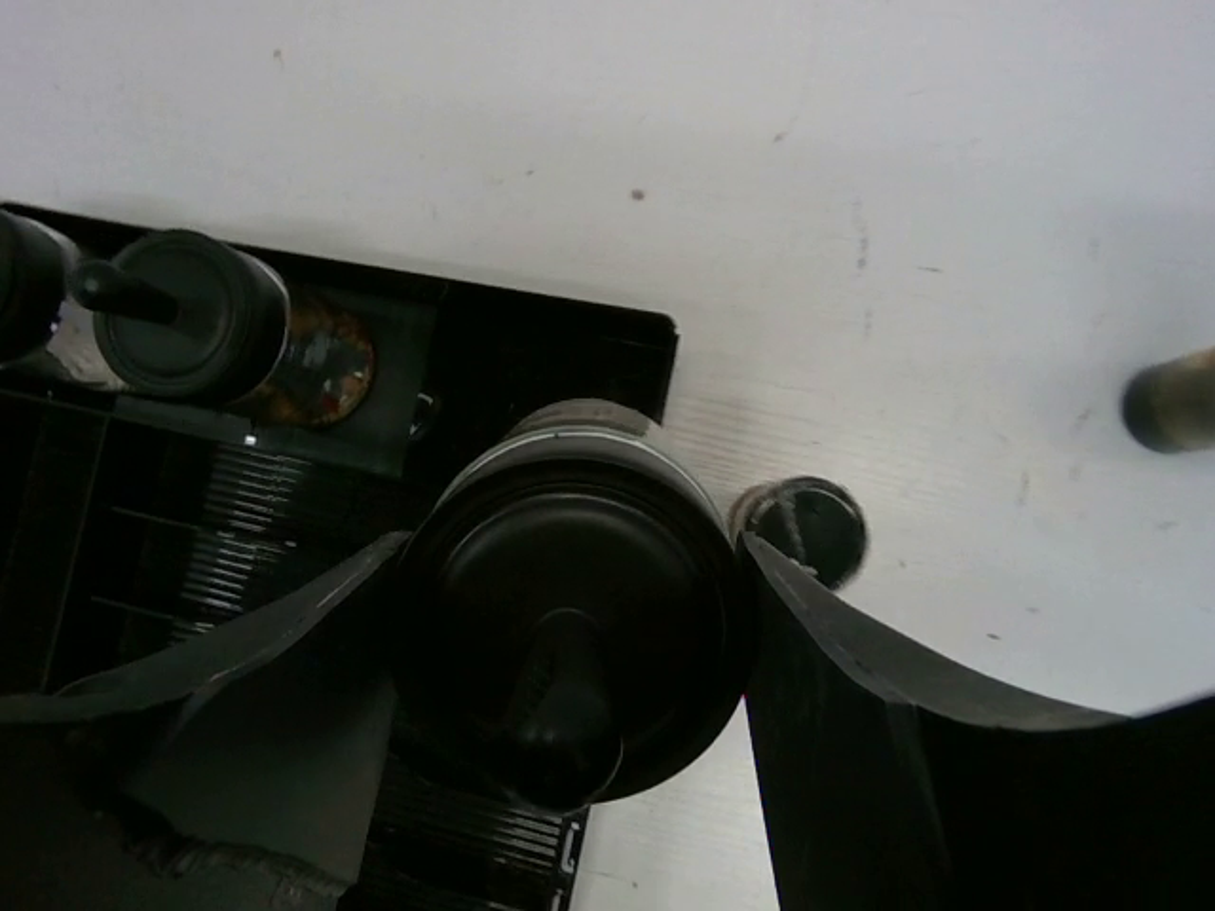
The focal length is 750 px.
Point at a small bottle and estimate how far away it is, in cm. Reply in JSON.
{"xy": [48, 340], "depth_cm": 29.5}
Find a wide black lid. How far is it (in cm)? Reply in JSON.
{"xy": [213, 355], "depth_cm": 26.1}
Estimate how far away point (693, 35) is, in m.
0.366
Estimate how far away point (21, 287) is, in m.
0.276
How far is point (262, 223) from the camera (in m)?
0.382
